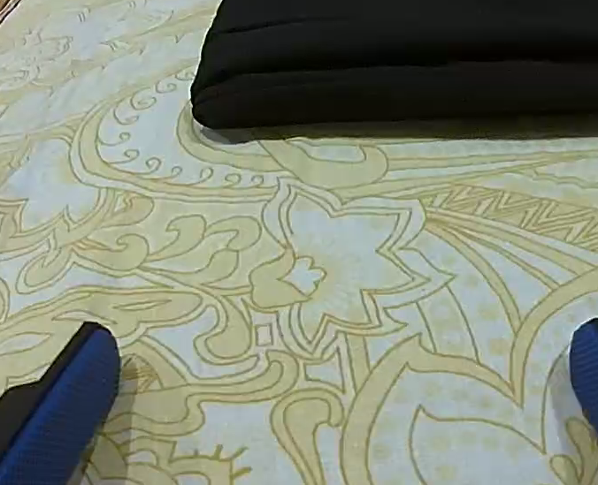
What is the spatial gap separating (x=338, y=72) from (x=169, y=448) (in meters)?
0.129

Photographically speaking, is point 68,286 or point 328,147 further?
point 328,147

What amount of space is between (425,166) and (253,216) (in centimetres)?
5.7

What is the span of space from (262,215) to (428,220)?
48mm

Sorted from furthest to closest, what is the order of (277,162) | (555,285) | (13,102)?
(13,102) → (277,162) → (555,285)

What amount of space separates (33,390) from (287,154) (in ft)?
0.374

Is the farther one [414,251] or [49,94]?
[49,94]

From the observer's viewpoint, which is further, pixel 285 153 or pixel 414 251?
pixel 285 153

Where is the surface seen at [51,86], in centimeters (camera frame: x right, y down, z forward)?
(-11.3, -6.7, 22.0)

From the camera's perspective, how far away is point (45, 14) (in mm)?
288

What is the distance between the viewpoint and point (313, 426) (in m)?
0.108

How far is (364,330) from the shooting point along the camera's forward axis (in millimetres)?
126

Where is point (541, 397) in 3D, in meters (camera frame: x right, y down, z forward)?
(0.052, 0.035, 0.108)

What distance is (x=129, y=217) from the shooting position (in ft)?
0.517

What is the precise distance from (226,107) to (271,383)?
102 mm

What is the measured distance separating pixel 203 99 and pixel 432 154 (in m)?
0.080

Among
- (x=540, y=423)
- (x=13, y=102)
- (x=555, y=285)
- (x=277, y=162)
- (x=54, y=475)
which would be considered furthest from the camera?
(x=13, y=102)

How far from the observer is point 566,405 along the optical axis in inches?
4.15

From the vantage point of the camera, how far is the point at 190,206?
0.161 metres

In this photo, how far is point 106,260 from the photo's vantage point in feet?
0.477

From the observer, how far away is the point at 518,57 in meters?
0.171

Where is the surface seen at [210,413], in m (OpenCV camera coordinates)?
(-0.019, 0.037, 0.112)

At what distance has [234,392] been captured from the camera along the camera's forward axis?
11.5cm
